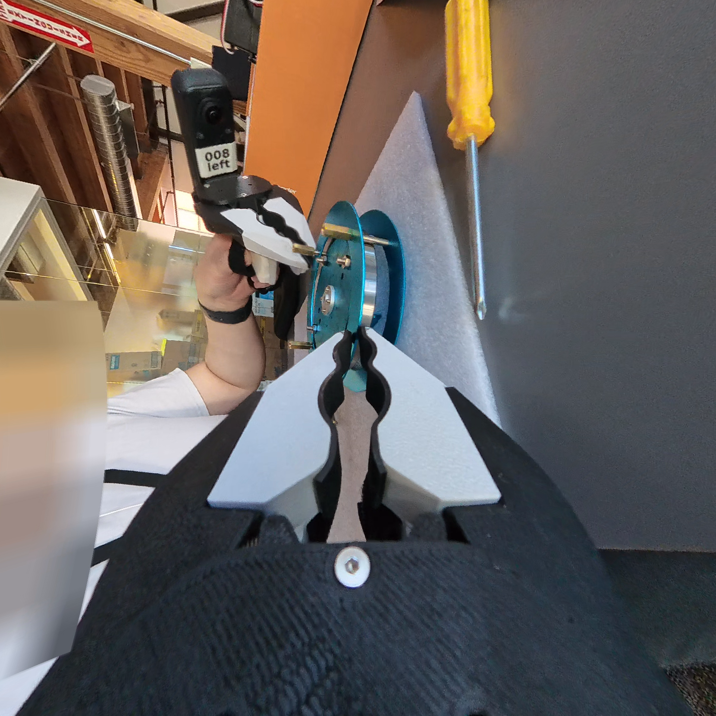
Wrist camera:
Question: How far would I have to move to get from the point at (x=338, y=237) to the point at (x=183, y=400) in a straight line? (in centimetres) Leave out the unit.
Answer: 44.1

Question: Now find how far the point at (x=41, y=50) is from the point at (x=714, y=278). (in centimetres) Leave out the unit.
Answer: 687.5

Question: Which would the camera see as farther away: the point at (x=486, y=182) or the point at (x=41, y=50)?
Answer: point at (x=41, y=50)

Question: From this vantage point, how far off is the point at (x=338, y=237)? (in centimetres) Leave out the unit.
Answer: 16.4

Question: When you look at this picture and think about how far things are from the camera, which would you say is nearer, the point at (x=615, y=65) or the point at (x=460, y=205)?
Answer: point at (x=615, y=65)

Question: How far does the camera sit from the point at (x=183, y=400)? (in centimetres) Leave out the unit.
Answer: 48.5

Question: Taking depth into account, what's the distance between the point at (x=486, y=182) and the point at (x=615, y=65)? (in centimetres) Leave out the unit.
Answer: 4.4

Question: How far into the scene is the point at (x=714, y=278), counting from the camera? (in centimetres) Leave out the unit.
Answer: 6.2

